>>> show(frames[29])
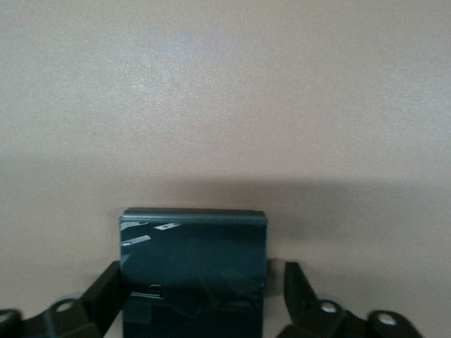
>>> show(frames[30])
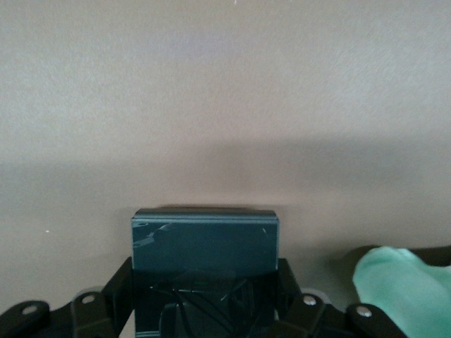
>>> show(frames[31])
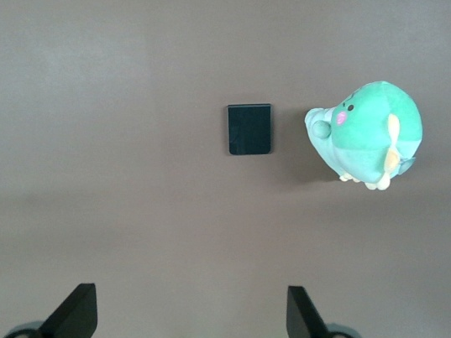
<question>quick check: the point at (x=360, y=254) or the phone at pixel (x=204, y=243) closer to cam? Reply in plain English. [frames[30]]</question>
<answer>That's the phone at pixel (x=204, y=243).</answer>
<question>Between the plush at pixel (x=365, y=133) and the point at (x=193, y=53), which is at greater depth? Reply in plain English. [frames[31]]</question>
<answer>The point at (x=193, y=53) is farther.</answer>
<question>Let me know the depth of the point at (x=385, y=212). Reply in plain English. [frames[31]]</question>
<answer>It's roughly 58.7 centimeters from the lens.</answer>
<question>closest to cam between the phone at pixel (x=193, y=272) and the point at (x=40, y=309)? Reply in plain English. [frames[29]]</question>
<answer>Looks like the phone at pixel (x=193, y=272).</answer>
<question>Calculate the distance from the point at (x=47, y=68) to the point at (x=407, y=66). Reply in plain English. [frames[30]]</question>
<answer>I get 19.7 centimeters.</answer>
